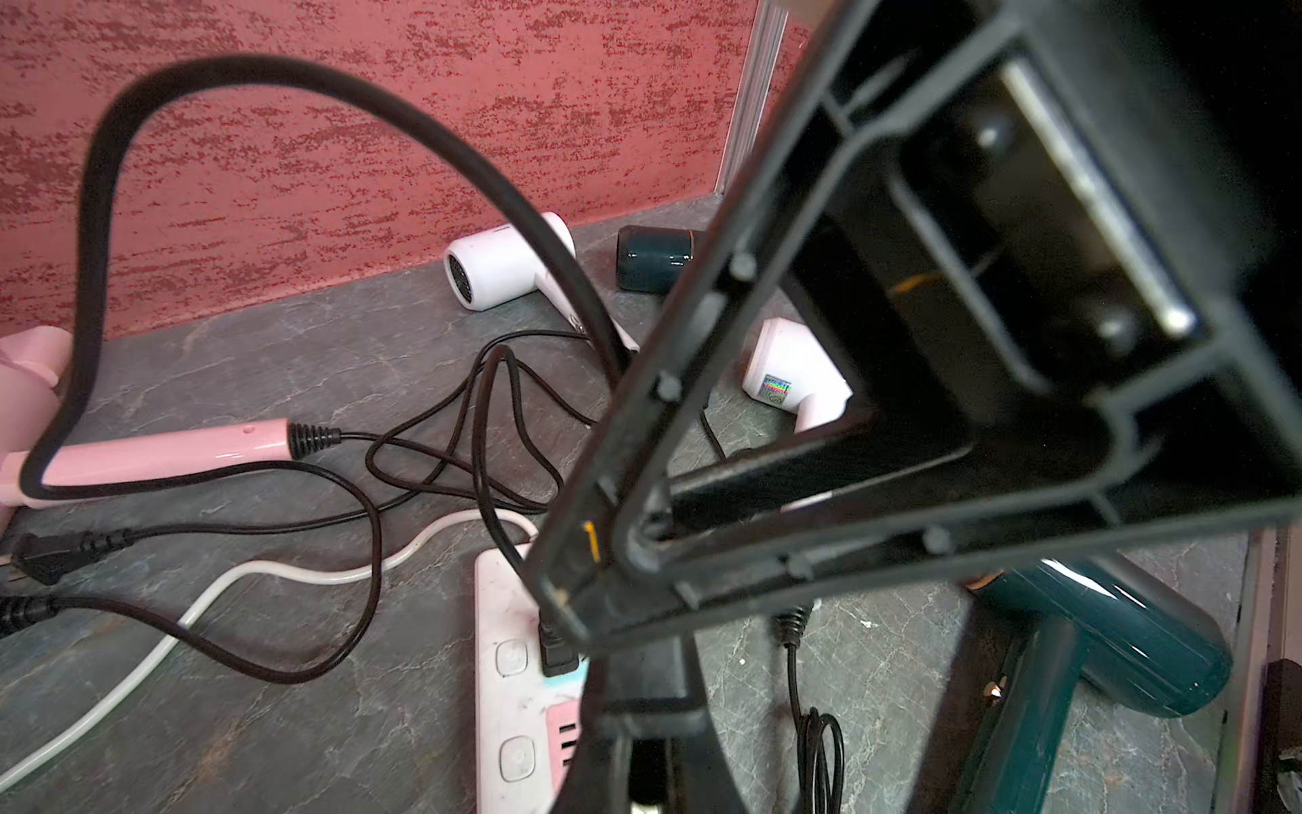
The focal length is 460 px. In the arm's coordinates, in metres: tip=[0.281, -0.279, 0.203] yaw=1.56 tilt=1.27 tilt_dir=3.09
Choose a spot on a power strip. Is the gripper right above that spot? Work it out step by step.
Power strip: pixel (526, 705)
Going straight down, the gripper lands at: (591, 805)
Gap right in the picture ≈ -0.037 m
Gap up in the picture ≈ 0.032 m
Picture right, in the arm's axes = (cos(yaw), sin(yaw)) = (cos(1.56), sin(1.56)) = (0.011, 1.000)
Picture up, in the arm's axes = (-sin(yaw), cos(yaw)) = (-1.000, 0.011)
Move = gap right × picture right + gap up × picture up = -0.037 × (0.011, 1.000) + 0.032 × (-1.000, 0.011) = (-0.032, -0.037) m
Target = tip + move = (0.281, -0.279) + (-0.032, -0.037) = (0.249, -0.316) m
Distance to move = √((-0.032)² + (-0.037)²) = 0.049 m
Lined up (within 0.02 m)? 0.049 ≥ 0.02, so no
